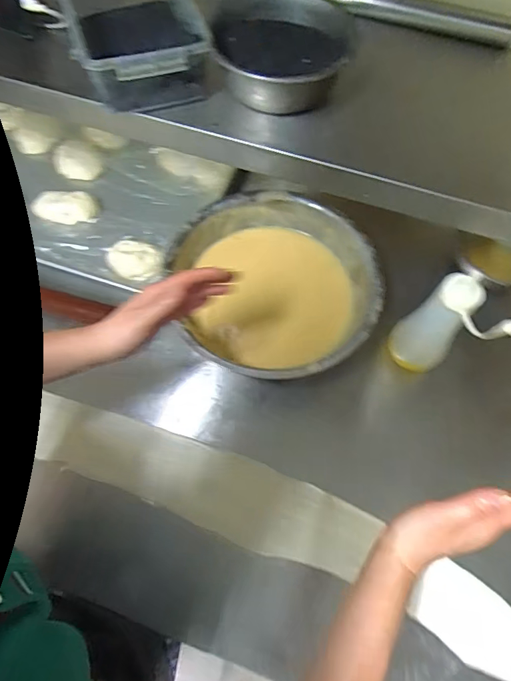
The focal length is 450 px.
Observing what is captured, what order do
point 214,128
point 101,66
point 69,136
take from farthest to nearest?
point 69,136 > point 214,128 > point 101,66

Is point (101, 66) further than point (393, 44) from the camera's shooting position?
No

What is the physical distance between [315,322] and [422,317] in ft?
0.52

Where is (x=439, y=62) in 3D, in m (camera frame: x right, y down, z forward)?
(0.241, -0.364, 0.587)

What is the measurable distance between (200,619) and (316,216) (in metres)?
0.60

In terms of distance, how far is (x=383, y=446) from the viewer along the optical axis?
0.72 meters

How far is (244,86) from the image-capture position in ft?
1.61

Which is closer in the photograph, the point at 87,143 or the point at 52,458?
the point at 52,458

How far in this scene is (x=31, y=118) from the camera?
0.88 metres

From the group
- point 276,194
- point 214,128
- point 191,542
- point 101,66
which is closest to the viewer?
point 101,66

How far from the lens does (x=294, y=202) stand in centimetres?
74.0

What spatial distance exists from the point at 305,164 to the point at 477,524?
0.39m

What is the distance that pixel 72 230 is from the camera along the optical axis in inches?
32.10

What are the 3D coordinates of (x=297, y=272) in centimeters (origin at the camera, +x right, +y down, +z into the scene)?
(6.9, -11.1, 73.3)

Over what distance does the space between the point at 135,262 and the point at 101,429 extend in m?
0.28

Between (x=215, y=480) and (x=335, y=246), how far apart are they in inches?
16.63

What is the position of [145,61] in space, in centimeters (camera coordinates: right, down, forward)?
(-11.4, -28.9, 46.3)

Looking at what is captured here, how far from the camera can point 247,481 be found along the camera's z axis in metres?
0.62

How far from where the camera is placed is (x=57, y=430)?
0.65m

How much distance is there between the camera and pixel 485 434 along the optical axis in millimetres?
679

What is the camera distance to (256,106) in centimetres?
51.6

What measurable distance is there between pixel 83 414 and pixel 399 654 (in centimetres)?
52.0

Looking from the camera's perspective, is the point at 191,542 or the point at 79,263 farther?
the point at 79,263
